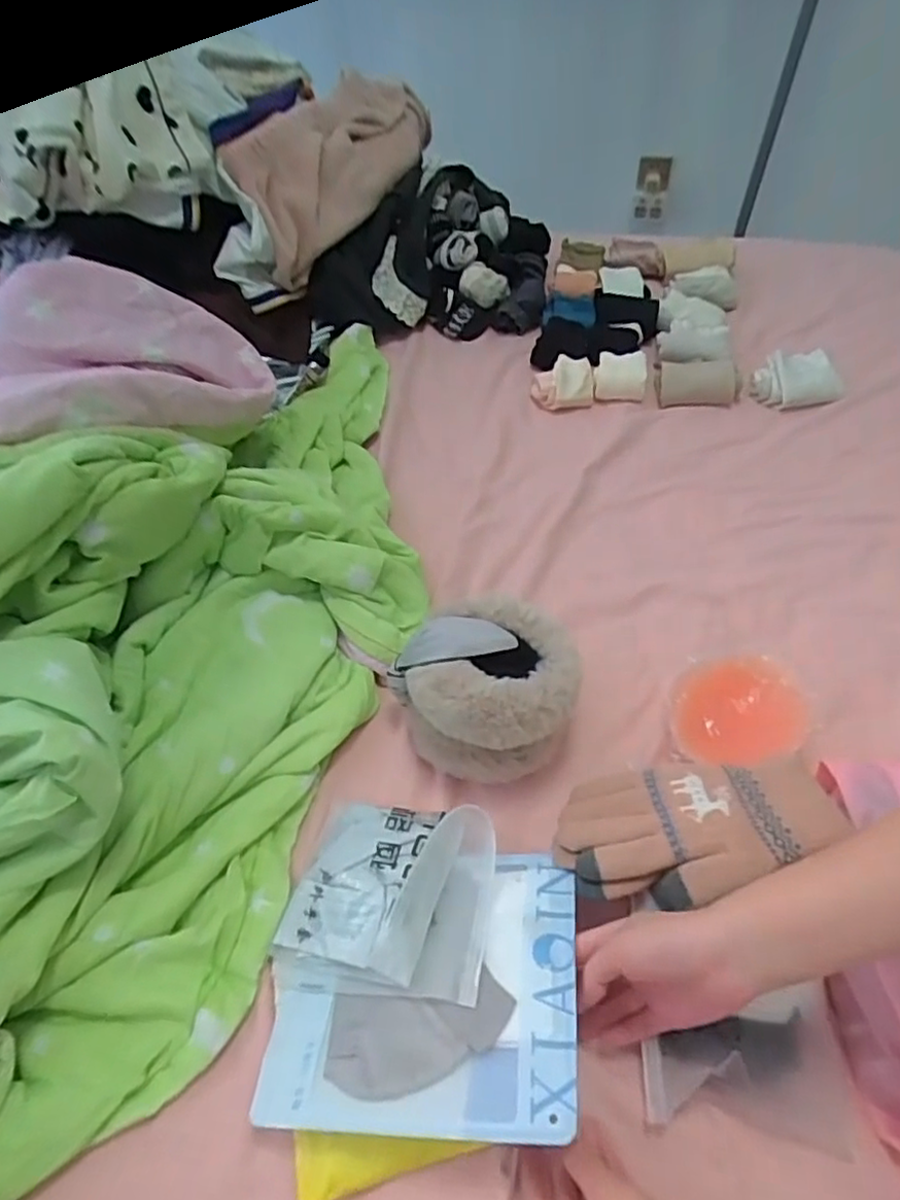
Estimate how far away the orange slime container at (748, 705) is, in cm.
58.2
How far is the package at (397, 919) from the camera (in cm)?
49.1
